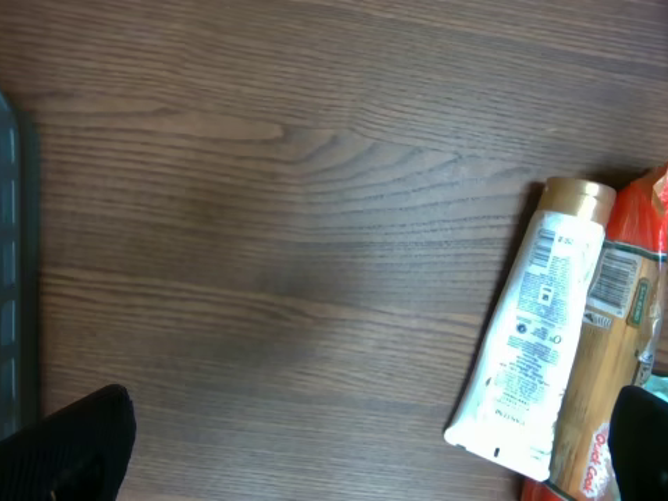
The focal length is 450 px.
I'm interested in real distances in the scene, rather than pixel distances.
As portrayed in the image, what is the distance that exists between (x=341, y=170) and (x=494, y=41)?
0.149m

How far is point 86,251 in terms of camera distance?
0.334 m

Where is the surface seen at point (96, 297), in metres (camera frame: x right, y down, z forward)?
(-0.170, 0.034, 0.336)

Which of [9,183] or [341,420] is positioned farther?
[341,420]

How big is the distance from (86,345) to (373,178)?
0.791ft

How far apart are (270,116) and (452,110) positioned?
133 millimetres

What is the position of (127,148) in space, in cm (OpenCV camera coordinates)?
(-14.6, -7.2, 32.9)

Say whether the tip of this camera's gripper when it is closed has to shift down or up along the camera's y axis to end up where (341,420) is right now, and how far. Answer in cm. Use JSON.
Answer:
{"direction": "down", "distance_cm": 9.6}

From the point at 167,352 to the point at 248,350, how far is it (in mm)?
58

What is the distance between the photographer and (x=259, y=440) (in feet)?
1.128

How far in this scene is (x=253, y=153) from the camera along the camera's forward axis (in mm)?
330

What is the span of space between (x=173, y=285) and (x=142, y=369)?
0.217ft

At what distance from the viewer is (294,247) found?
33.4 centimetres

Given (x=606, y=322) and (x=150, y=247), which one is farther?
(x=150, y=247)

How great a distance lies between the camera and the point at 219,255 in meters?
0.334

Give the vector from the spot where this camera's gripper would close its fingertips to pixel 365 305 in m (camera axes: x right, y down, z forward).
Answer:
(0.018, 0.007, 0.243)

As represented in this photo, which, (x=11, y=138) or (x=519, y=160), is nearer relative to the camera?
(x=11, y=138)

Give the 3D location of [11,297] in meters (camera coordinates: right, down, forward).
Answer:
(-0.204, 0.030, 0.298)

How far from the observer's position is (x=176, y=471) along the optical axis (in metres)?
0.345

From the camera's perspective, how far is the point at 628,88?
1.082 ft

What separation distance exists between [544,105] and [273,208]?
0.217 meters

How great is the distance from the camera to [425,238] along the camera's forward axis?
335 millimetres

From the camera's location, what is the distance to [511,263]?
337 mm

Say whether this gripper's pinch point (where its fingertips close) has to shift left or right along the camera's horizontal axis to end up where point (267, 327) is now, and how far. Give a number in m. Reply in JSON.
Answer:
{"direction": "left", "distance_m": 0.054}

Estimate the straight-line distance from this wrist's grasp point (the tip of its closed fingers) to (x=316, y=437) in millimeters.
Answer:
272
